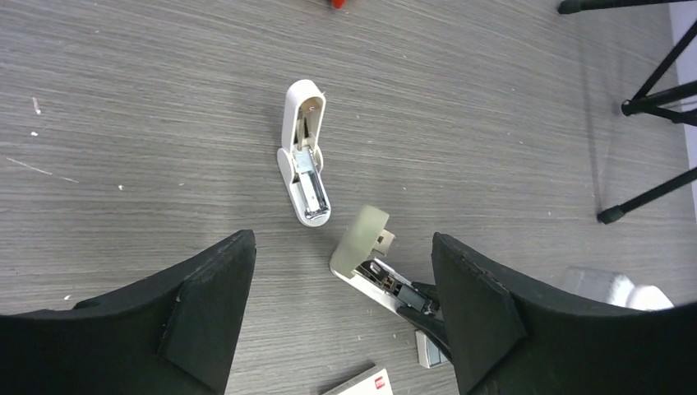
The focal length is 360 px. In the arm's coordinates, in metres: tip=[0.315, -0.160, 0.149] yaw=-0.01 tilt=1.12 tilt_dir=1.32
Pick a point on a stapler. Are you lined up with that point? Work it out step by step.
Stapler: pixel (366, 242)
Spot straight below the gripper: (263, 253)
Offset right in the picture ≈ 0.053 m
Offset up in the picture ≈ 0.007 m
Picture right, in the arm's axes = (cos(yaw), sin(yaw)) = (cos(-0.01), sin(-0.01)) = (1.000, -0.010)
Picture up, in the arm's axes = (-sin(yaw), cos(yaw)) = (0.010, 1.000)
Move = offset right × picture right + offset up × picture up = 0.053 × (1.000, -0.010) + 0.007 × (0.010, 1.000) = (0.053, 0.006) m
New position = tip + move = (0.315, -0.160) + (0.053, 0.006) = (0.368, -0.154) m
Distance to move = √(0.053² + 0.006²) = 0.053 m
Lined up (within 0.02 m)? 0.053 ≥ 0.02, so no
